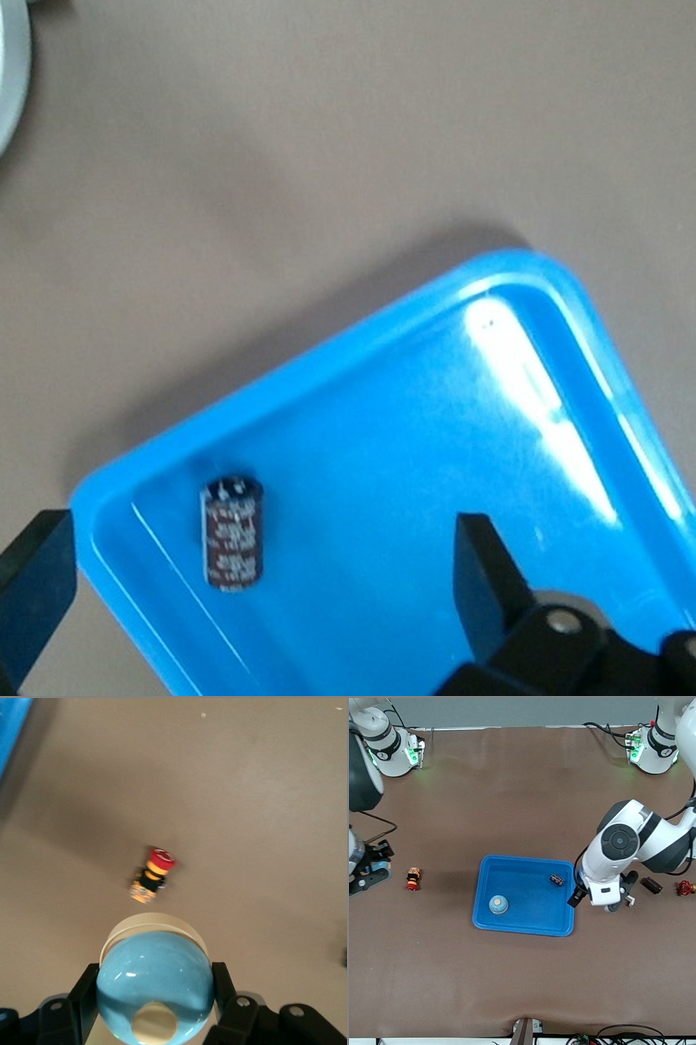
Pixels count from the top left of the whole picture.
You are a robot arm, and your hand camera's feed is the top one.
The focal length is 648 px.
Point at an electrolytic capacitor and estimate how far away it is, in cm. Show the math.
Location: (238, 530)
Opposite edges: (232, 477), (232, 590)
Span in the image = 590 - 477 = 113 px
Physical span ≈ 5.2 cm
Distance = focal length · physical span / span in the image = 648 · 5.2 / 113 = 29.8 cm
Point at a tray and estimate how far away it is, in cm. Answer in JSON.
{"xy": [569, 445], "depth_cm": 31.6}
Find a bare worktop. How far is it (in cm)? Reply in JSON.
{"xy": [435, 98], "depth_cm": 28.7}
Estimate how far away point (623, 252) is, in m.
0.298
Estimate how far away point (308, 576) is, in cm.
33.4
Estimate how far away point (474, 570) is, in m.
0.130
